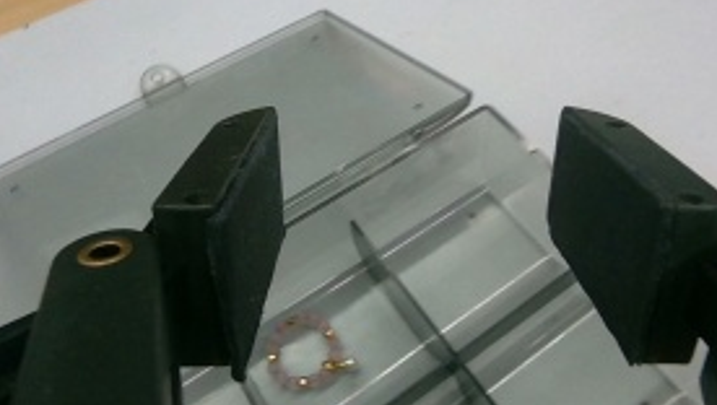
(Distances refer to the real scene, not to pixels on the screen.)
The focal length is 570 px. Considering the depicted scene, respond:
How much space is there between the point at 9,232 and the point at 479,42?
0.234 metres

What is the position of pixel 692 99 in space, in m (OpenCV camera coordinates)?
(0.156, -0.048, 0.254)

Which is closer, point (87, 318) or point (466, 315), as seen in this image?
point (87, 318)

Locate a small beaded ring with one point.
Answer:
[310,354]

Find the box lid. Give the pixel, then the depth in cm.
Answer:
[320,97], 27.3 cm

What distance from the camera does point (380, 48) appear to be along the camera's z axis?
0.288 m

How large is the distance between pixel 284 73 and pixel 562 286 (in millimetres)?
165

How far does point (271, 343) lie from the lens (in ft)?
0.682

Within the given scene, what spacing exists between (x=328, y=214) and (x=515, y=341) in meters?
0.080

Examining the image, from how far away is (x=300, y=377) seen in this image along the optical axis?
0.201 m

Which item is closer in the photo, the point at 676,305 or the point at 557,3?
the point at 676,305

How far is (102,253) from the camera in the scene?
0.077 metres

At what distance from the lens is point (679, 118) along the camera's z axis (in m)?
0.249

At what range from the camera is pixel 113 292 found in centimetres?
6.8

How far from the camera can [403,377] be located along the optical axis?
7.75 inches

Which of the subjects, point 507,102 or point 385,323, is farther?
point 507,102

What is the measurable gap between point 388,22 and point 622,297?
240mm

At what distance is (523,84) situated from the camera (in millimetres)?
267

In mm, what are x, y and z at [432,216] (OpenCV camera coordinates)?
(30, 6, 227)
